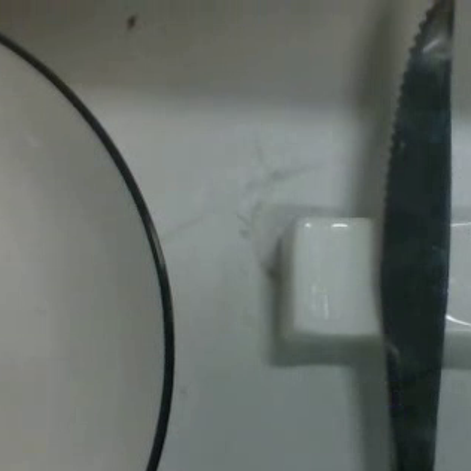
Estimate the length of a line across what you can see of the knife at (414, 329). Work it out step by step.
True size ≈ 1.5 cm
Endpoints: (381, 328), (444, 331)
Apparent size = √((444 - 381)² + (331 - 328)²) = 63 px
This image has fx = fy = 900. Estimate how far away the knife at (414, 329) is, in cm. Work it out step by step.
Depth = focal length · true size / apparent size = 900 · 1.5 / 63 = 21.4 cm
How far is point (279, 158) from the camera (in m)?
0.24
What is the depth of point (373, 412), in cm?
23.1
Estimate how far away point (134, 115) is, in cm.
24.1
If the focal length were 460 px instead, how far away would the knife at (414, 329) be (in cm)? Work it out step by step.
Depth = focal length · true size / apparent size = 460 · 1.5 / 63 = 11.0 cm
